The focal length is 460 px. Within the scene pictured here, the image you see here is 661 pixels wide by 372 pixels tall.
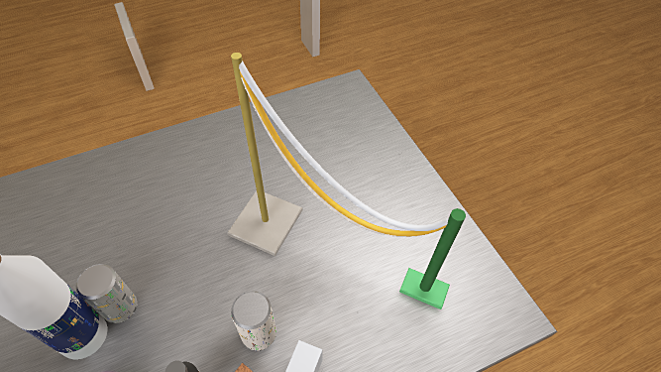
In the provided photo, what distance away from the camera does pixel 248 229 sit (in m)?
0.955

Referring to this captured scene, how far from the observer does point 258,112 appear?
0.697 m

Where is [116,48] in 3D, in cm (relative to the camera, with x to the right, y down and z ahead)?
(-120.3, -77.4, 255.7)

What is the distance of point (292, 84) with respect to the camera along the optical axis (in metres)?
2.402

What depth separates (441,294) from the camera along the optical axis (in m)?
0.880

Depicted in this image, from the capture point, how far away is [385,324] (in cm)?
85.6

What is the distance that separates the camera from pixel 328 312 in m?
0.867

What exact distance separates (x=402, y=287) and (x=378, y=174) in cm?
29.0

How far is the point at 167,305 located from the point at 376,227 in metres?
0.428

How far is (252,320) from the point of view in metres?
0.731

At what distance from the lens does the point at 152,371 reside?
2.609ft

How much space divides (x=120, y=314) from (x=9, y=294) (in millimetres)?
237

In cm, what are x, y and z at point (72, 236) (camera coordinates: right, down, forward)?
(-54.6, 10.7, 95.3)

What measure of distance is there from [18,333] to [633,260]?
2039mm

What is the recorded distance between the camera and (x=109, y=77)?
2409mm

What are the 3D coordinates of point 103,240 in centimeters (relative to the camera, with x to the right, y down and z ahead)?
(-47.8, 11.5, 94.9)
